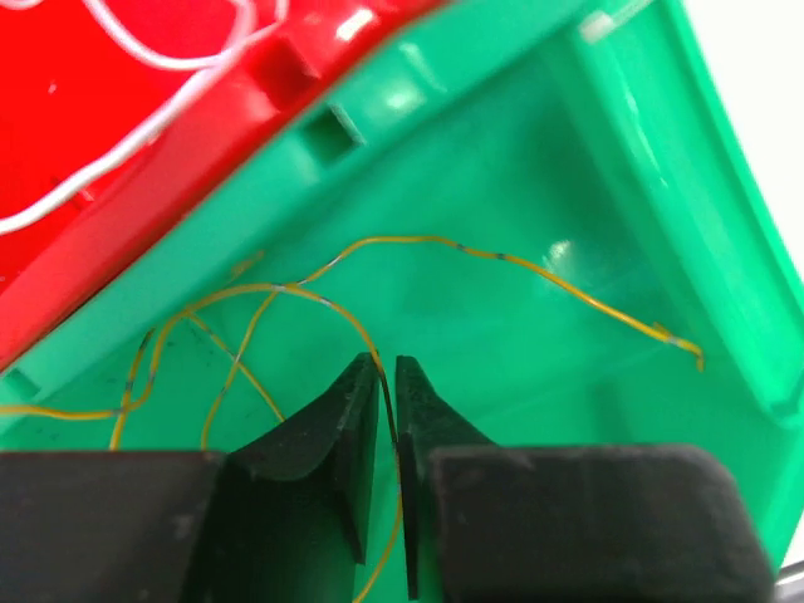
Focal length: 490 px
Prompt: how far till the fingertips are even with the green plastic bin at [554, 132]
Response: about 38 millimetres

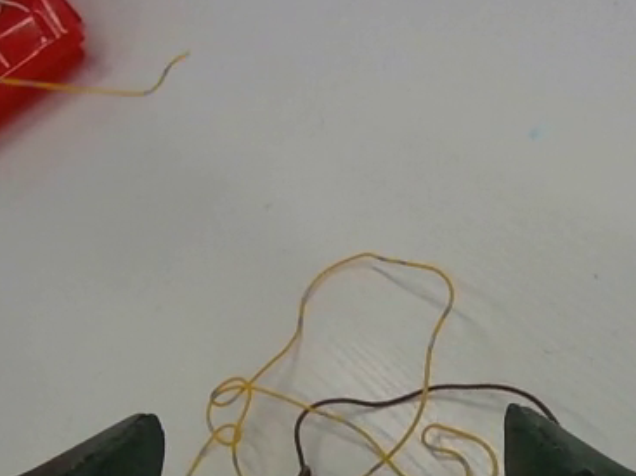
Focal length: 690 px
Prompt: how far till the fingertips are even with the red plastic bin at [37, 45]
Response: about 290 millimetres

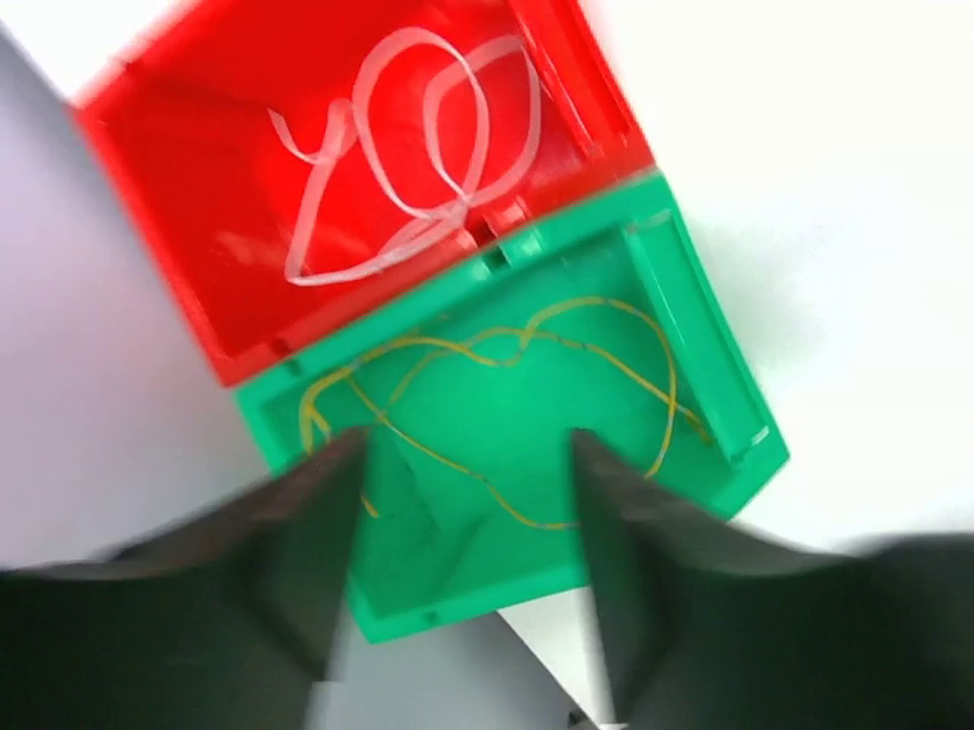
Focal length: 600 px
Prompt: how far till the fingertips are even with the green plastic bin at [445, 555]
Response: about 27 millimetres

